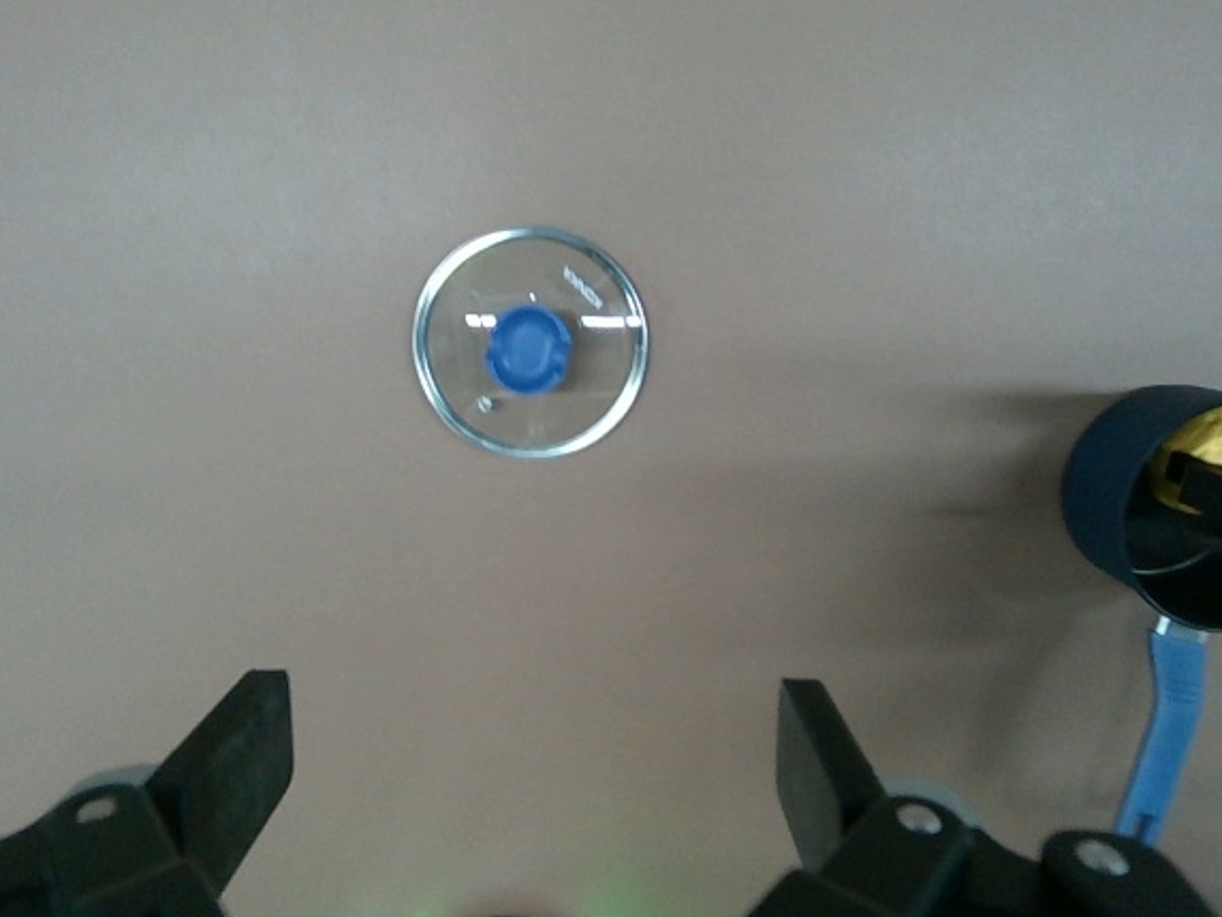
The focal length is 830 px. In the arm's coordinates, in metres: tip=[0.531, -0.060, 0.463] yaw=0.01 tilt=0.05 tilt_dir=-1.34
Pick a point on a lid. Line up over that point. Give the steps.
Lid: pixel (530, 323)
Spot straight below the gripper: (567, 410)
Gap right in the picture ≈ -0.022 m
Gap up in the picture ≈ 0.068 m
Picture right, in the arm's axes = (cos(yaw), sin(yaw)) = (cos(0.01), sin(0.01)) = (1.000, 0.010)
Picture up, in the arm's axes = (-sin(yaw), cos(yaw)) = (-0.010, 1.000)
Move = gap right × picture right + gap up × picture up = -0.022 × (1.000, 0.010) + 0.068 × (-0.010, 1.000) = (-0.023, 0.068) m
Target = tip + move = (0.531, -0.060) + (-0.023, 0.068) = (0.508, 0.008) m
Distance to move = √((-0.023)² + 0.068²) = 0.072 m
Lined up already (within 0.02 m)? 0.072 ≥ 0.02, so no
